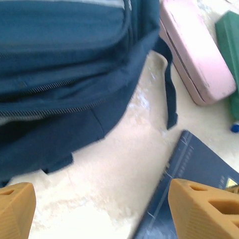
The arm's lateral step to align the jaws with the bag seen at (31, 74) is 0.052m left.
To be aimed dead at the bag seen at (31, 74), I should move in my camera view up.
The distance between the lens and the bag seen at (31, 74) is 0.146m.
